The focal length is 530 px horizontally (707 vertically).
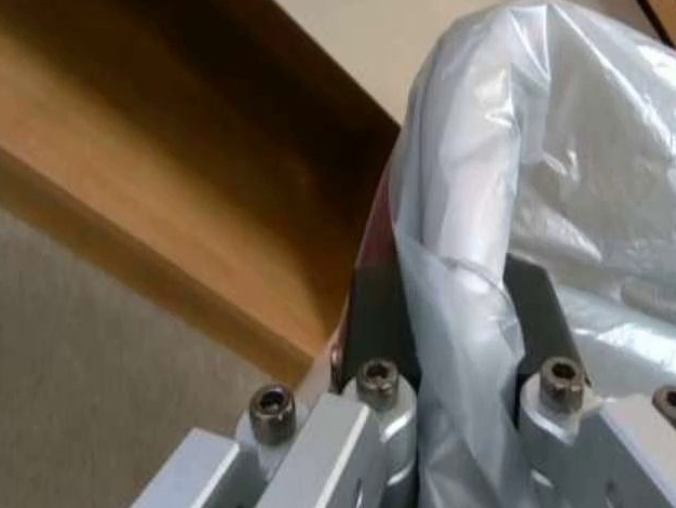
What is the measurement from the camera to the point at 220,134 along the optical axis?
0.55 meters

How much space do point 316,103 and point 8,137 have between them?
353 millimetres

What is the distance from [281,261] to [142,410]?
0.522 feet

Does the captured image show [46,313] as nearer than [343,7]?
No

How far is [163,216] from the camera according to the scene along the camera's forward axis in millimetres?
463

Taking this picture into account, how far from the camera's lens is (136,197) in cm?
45.3

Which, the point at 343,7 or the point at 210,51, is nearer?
the point at 343,7

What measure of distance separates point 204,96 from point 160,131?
7.1 cm

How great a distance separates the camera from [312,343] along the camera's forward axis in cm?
51.3

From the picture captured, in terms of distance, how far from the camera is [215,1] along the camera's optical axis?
0.62 m

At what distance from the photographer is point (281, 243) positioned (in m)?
0.54

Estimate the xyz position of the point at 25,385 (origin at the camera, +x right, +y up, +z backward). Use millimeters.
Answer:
(-229, -72, -413)

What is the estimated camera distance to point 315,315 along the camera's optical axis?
1.742 feet

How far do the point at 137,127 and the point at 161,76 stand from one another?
61 millimetres

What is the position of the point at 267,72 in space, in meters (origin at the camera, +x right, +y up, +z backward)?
(-0.082, 0.161, -0.633)

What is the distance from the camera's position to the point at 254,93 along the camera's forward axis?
1.980 ft

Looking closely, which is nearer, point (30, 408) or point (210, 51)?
point (30, 408)

